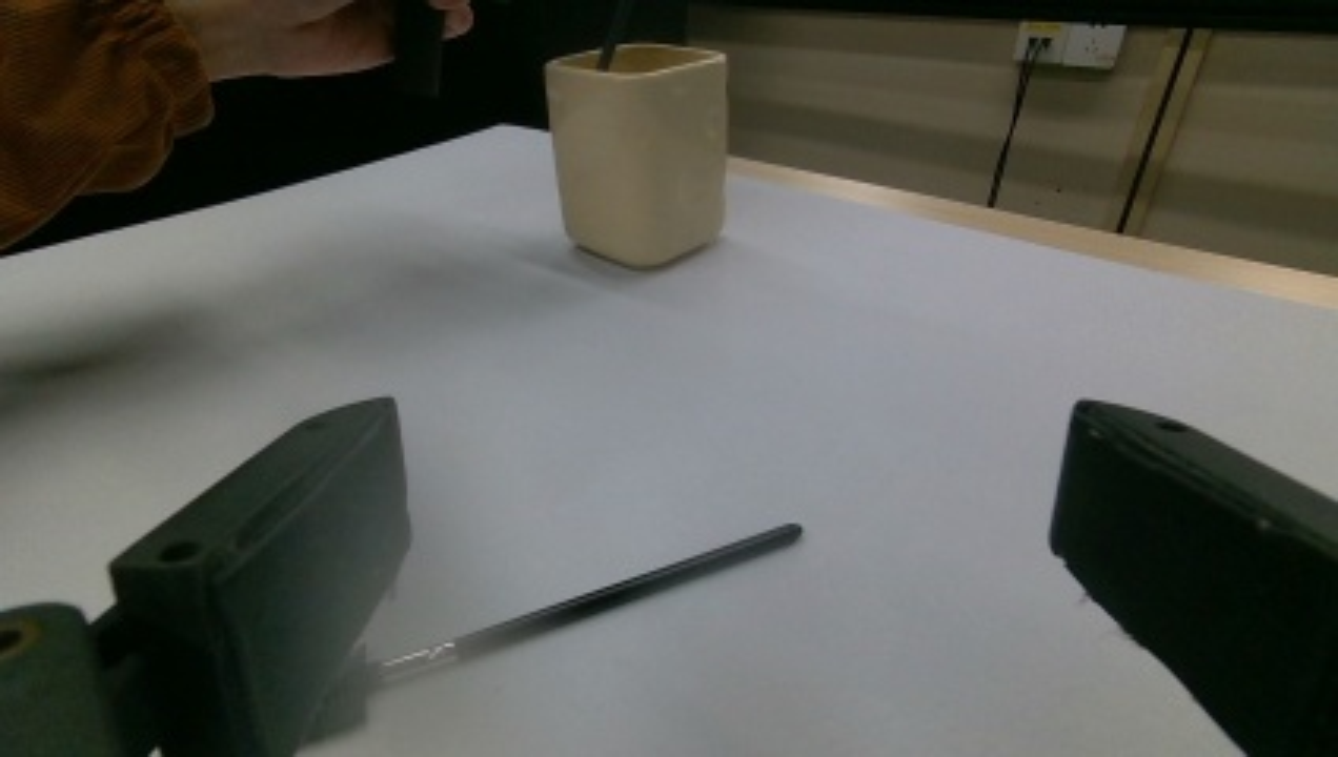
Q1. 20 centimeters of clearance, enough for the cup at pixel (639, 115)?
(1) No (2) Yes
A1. (2) Yes

